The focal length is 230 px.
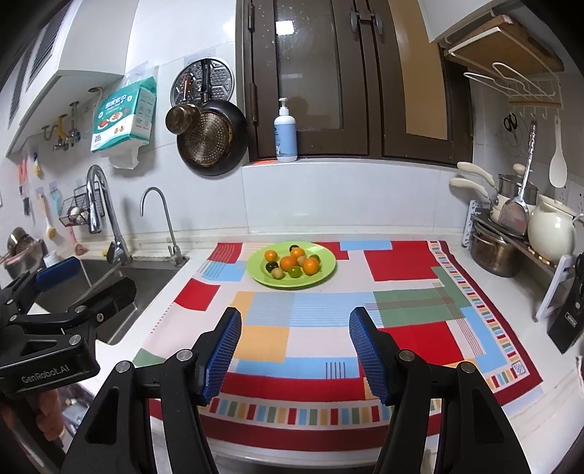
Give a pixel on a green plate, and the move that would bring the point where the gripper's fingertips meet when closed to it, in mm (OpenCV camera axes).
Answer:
[326,271], offset (70, 10, 381)

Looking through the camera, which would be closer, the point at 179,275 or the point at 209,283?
the point at 209,283

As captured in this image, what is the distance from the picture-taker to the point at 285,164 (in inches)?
22.83

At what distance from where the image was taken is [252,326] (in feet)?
1.262

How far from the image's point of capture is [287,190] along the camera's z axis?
24.15 inches

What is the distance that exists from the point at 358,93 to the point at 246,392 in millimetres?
750

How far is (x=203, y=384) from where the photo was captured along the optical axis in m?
0.064

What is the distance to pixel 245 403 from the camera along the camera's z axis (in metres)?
0.246

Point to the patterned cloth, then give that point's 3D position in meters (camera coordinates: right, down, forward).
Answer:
(401, 261), at (0.283, 0.030, 0.556)

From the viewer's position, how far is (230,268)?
0.577 m

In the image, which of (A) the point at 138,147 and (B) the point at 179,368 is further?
(A) the point at 138,147

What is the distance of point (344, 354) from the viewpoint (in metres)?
0.318

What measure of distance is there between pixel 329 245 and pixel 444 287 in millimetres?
338

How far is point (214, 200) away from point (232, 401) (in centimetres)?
55.7

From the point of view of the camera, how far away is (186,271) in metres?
0.567

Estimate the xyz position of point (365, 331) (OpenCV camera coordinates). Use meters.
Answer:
(0.032, 0.037, 0.094)

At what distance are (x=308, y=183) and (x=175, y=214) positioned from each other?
0.450 m

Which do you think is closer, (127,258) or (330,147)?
(330,147)

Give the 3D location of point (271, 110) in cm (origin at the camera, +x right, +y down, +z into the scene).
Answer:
(-7.1, -41.4, 56.9)
